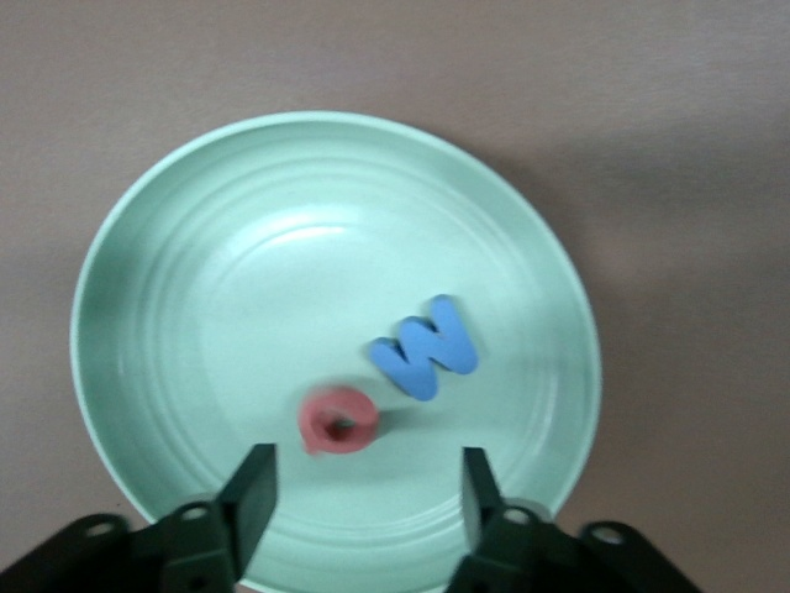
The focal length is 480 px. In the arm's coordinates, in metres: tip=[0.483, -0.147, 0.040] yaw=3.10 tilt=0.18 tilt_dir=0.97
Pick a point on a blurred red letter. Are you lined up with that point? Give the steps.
Blurred red letter: at (340, 423)
Going straight down, the gripper lands at: (384, 423)
Error right in the picture ≈ -0.018 m
Error up in the picture ≈ 0.002 m
Picture right, in the arm's axes = (cos(yaw), sin(yaw)) = (cos(3.10), sin(3.10)) = (-0.999, 0.042)
Picture up, in the arm's axes = (-sin(yaw), cos(yaw)) = (-0.042, -0.999)
Move = error right · picture right + error up · picture up = -0.018 · (-0.999, 0.042) + 0.002 · (-0.042, -0.999) = (0.018, -0.003) m
New position = tip + move = (0.483, -0.147) + (0.018, -0.003) = (0.501, -0.150) m
Distance to move = √(0.018² + (-0.003)²) = 0.018 m
Lined up (within 0.02 m)? 0.018 < 0.02, so yes
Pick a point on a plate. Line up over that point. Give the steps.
Plate: at (185, 272)
Going straight down, the gripper lands at: (384, 423)
Error right in the picture ≈ -0.081 m
Error up in the picture ≈ 0.066 m
Picture right, in the arm's axes = (cos(yaw), sin(yaw)) = (cos(3.10), sin(3.10)) = (-0.999, 0.042)
Picture up, in the arm's axes = (-sin(yaw), cos(yaw)) = (-0.042, -0.999)
Move = error right · picture right + error up · picture up = -0.081 · (-0.999, 0.042) + 0.066 · (-0.042, -0.999) = (0.078, -0.069) m
New position = tip + move = (0.483, -0.147) + (0.078, -0.069) = (0.561, -0.216) m
Distance to move = √(0.078² + (-0.069)²) = 0.104 m
Lined up before moving (within 0.02 m)? 0.104 ≥ 0.02, so no
